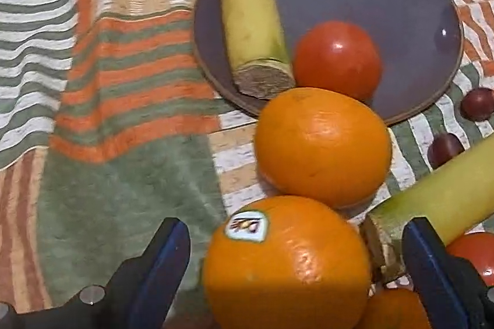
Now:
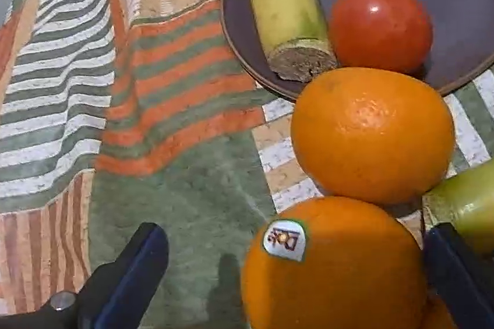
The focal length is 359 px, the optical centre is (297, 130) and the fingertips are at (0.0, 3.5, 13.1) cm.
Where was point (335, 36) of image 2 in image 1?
[298, 63]
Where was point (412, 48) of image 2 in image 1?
[364, 84]
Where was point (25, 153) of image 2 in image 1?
out of view
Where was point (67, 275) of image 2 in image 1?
[3, 252]
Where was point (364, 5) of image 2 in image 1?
[331, 41]
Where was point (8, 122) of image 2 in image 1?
out of view
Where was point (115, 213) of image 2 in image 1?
[67, 194]
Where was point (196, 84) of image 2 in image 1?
[158, 84]
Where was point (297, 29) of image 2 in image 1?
[267, 50]
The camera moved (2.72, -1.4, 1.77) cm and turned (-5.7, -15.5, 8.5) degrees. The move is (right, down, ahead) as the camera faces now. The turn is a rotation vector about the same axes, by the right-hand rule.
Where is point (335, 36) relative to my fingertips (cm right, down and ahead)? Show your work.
Same point in image 1: (298, 63)
Lens distortion: small
Corrected for the turn = (298, 63) rotated by (5.7, 15.5, -8.5) degrees = (385, 15)
Parallax in x = 385 - 335 = 50 px
Pixels from centre = 385 - 297 = 88 px
Depth = (focal length * move right - pixels from centre * move ahead) / parallax = (359 * 2.72 - 88 * 1.77) / 50 = (976.48 - 155.76) / 50 = 820.72 / 50 = 16.4 cm
Right of the camera = (x - centre x) * depth / focal length = (335 - 297) * 16.4 / 359 = 1.7 cm
Down from the camera = (y - centre y) * depth / focal length = (36 - 130) * 16.4 / 359 = -4.3 cm
Offset = (right, down, depth) - fingertips = (1.7, -4.3, 16.4) - (0.0, 3.5, 13.1) = (1.7, -7.8, 3.3) cm
Would the fingertips close on that exact spot? no
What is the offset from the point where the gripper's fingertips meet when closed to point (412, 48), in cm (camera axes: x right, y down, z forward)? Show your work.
Same point in image 1: (364, 84)
Lens distortion: too large to triangulate
Depth ~ 15.0 cm
Right of the camera ~ 5.1 cm
Down from the camera ~ -3.6 cm
Offset = (right, down, depth) - fingertips = (5.1, -3.6, 15.0) - (0.0, 3.5, 13.1) = (5.1, -7.1, 1.9) cm
Would the fingertips close on that exact spot? no
